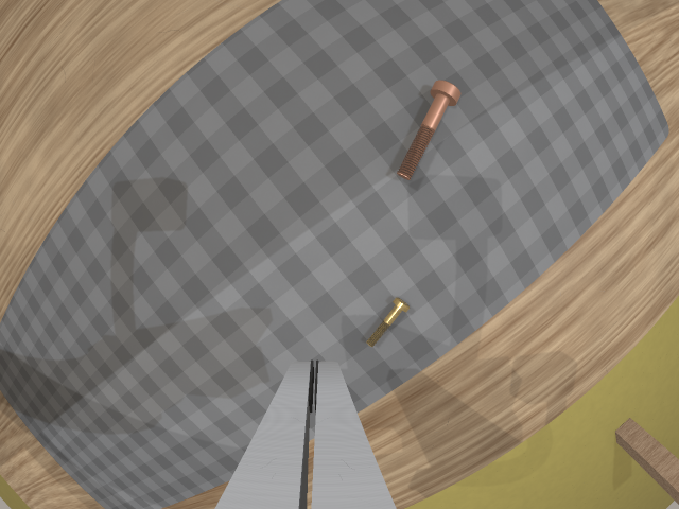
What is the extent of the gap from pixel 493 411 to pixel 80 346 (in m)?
0.297

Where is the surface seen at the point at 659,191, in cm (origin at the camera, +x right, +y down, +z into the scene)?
(24.7, -4.9, 17.1)

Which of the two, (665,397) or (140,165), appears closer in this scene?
(140,165)

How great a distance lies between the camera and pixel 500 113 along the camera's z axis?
16.3 cm

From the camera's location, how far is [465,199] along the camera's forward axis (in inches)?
6.74

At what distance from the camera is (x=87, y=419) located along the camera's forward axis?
0.196 m

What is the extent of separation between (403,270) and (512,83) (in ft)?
0.424

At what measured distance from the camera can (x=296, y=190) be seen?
17.0cm

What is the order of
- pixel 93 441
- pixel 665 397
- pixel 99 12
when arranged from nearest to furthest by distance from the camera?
pixel 99 12, pixel 93 441, pixel 665 397

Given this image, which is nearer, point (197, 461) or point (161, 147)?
point (161, 147)

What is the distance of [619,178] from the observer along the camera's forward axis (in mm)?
169

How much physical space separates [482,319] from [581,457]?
2.028 meters

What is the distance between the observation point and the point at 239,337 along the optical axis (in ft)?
0.600

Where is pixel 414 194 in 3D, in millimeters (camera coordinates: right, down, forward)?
(39, -31, 171)

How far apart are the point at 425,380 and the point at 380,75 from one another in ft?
0.582

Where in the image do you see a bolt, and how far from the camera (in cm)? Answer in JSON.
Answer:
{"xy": [388, 320], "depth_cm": 17.4}

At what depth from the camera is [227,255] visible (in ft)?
0.574

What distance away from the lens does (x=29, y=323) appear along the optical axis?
182 millimetres
